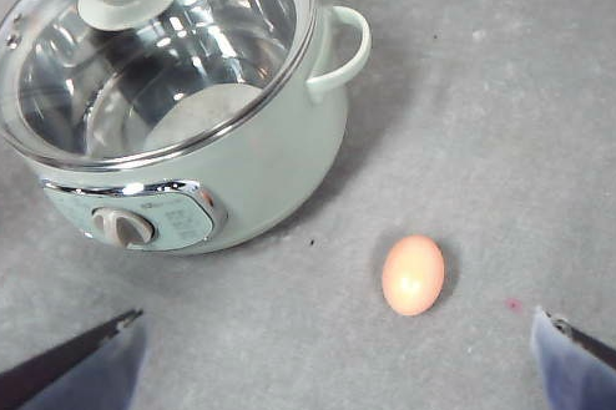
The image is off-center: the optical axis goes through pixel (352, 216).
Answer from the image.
<question>The camera defines the axes x right, y down, z forward. What's the position of the egg relative to it in centimeters?</question>
<answer>(4.1, 3.9, 38.2)</answer>
<question>With axes x right, y down, z forward, give the vector in centimeters that goes from the camera to the knob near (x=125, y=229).</question>
<answer>(-14.9, 0.9, 36.8)</answer>
<question>Provide the 3D position vector of the lid in the camera's frame, axes x right, y down, z forward, in centimeters.</question>
<answer>(-16.7, -14.7, 47.1)</answer>
